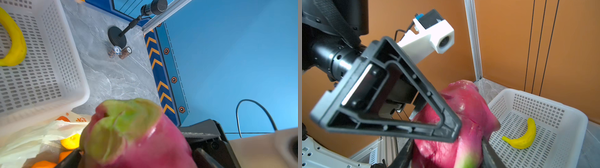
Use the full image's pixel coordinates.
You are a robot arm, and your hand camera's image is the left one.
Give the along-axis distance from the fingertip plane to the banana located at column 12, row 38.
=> 10.5 in
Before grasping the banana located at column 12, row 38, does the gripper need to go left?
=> yes
